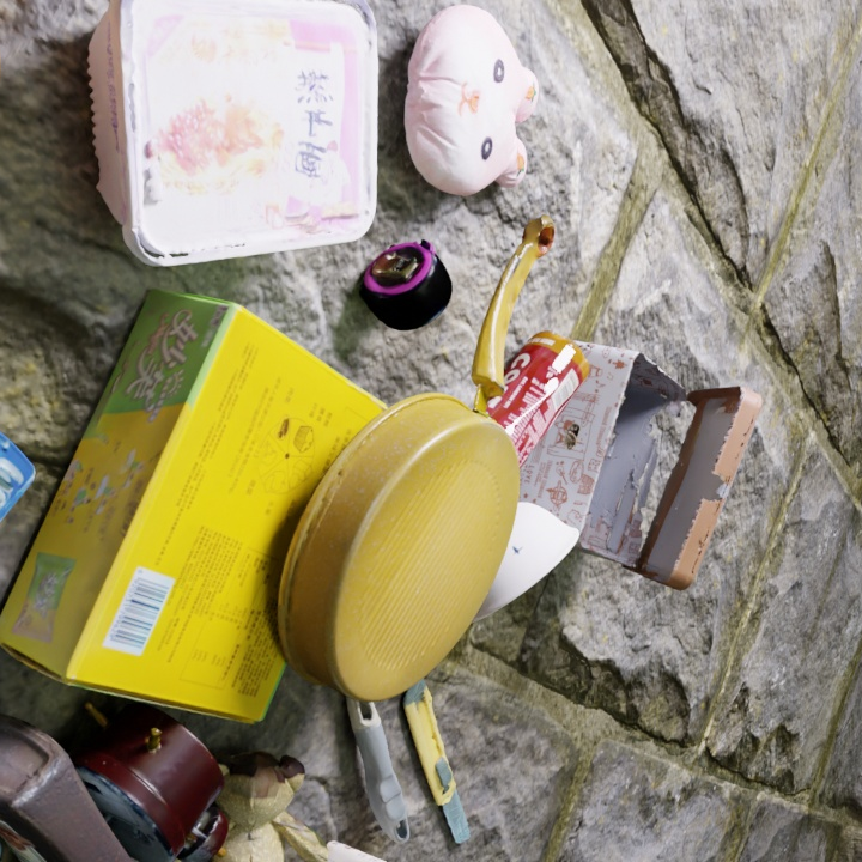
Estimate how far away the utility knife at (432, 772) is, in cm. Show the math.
Opposite edges: (412, 686), (458, 844)
Physical span parallel to the image plane ≈ 14.0 cm
Span in pixels = √((458 − 412)² + (844 − 686)²) = 165 px
Focal length ≈ 1100 px
Depth = focal length × physical span ÷ span in pixels = 1100 × 14.0 ÷ 165 = 93.3 cm
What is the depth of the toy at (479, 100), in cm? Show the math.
Opposite edges: (469, 4), (469, 196)
Physical span parallel to the image plane ≈ 13.2 cm
Span in pixels = 196 − 4 = 192 px
Depth = focal length × physical span ÷ span in pixels = 1100 × 13.2 ÷ 192 = 75.6 cm
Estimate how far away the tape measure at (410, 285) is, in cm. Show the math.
Opposite edges: (371, 312), (441, 260)
Physical span parallel to the image plane ≈ 5.8 cm
Span in pixels = √((441 − 371)² + (312 − 260)²) = 87 px
Depth = focal length × physical span ÷ span in pixels = 1100 × 5.8 ÷ 87 = 73.3 cm
